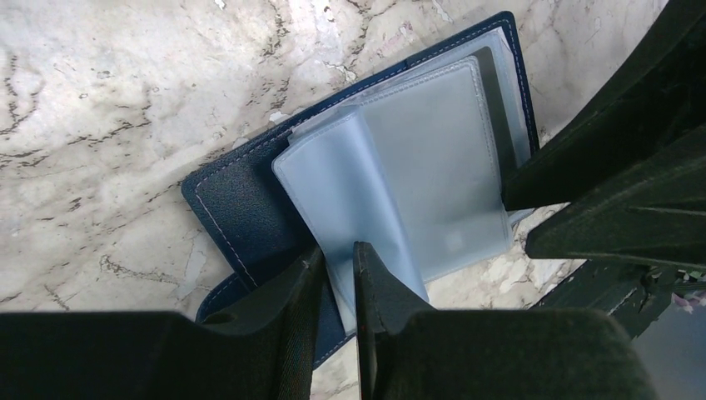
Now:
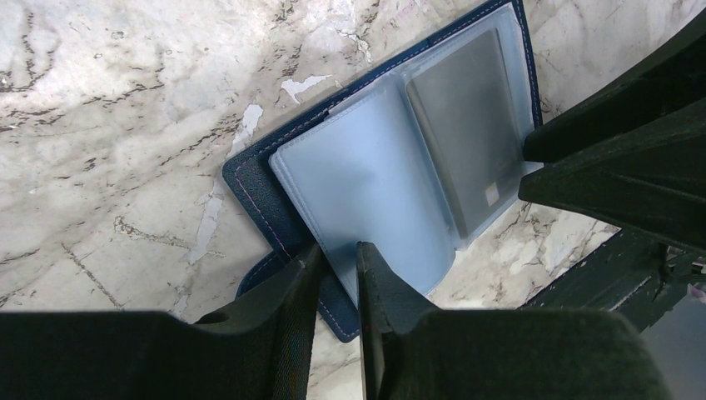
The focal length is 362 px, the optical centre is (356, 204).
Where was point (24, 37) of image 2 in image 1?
[7, 80]
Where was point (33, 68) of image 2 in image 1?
[16, 111]
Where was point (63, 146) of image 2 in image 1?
[47, 187]
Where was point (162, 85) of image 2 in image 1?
[149, 122]
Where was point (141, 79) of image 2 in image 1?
[128, 117]
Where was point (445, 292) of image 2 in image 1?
hidden
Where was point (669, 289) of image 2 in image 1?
[654, 300]
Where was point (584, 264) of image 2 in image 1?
[571, 279]
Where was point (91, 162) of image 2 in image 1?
[77, 201]
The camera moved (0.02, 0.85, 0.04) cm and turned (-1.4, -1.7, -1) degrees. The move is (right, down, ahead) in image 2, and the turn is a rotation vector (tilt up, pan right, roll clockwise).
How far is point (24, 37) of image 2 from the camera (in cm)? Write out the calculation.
In image 1: (7, 80)
Lens distortion: small
Corrected for the turn = (7, 80) rotated by (1.4, 1.7, 1) degrees = (26, 68)
Disparity in y = 68 - 37 = 31 px
Pixels from centre = 68 - 204 = -136 px
Depth = (focal length * move down - pixels from centre * move ahead) / disparity = (362 * 0.85 - (-136) * 0.04) / 31 = (307.7 - (-5.44)) / 31 = 313.14 / 31 = 10.1 cm
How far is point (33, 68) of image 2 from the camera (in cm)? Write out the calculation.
In image 1: (16, 111)
Lens distortion: small
Corrected for the turn = (16, 111) rotated by (1.4, 1.7, 1) degrees = (35, 98)
Disparity in y = 98 - 68 = 30 px
Pixels from centre = 98 - 204 = -106 px
Depth = (focal length * move down - pixels from centre * move ahead) / disparity = (362 * 0.85 - (-106) * 0.04) / 30 = (307.7 - (-4.24)) / 30 = 311.94 / 30 = 10.4 cm
